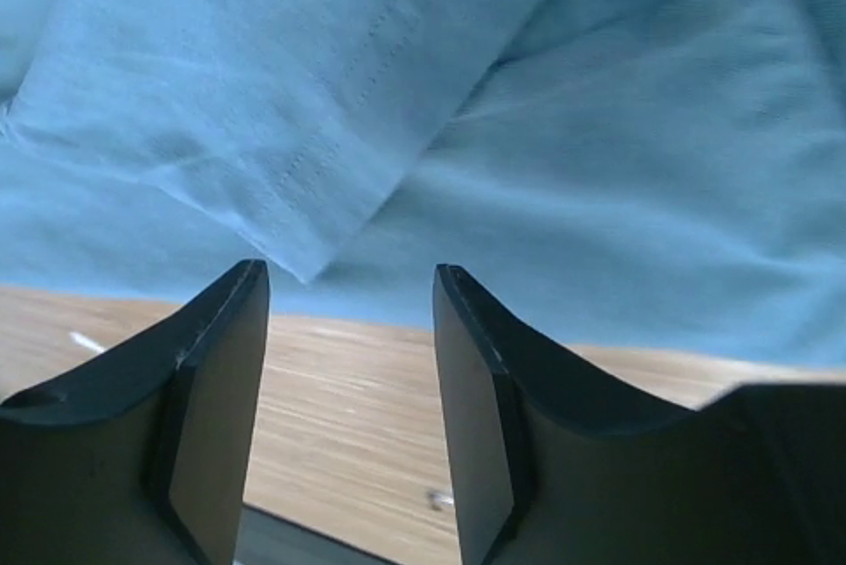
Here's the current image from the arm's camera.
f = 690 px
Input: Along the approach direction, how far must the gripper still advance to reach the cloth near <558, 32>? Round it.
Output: 4 centimeters
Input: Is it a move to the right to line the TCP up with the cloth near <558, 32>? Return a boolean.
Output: true
